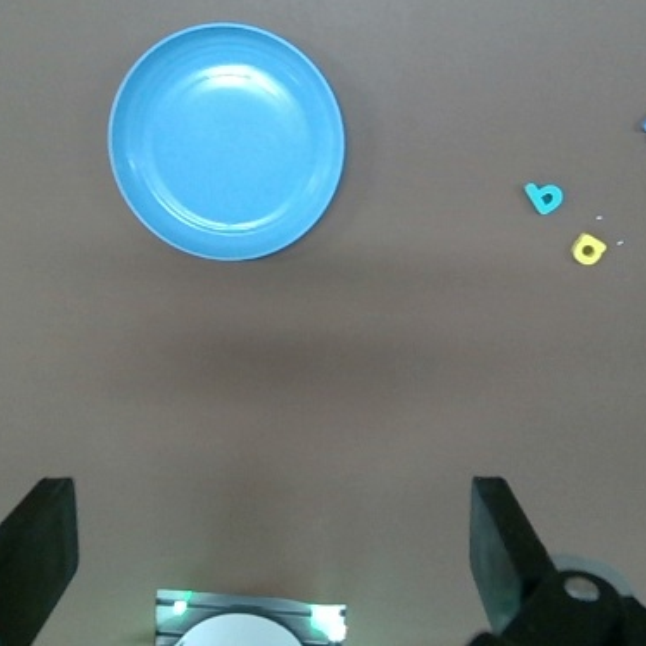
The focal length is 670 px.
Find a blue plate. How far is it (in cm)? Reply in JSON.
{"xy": [227, 123], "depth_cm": 57.6}
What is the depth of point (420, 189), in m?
0.591
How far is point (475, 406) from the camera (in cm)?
63.3
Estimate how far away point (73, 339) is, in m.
0.625
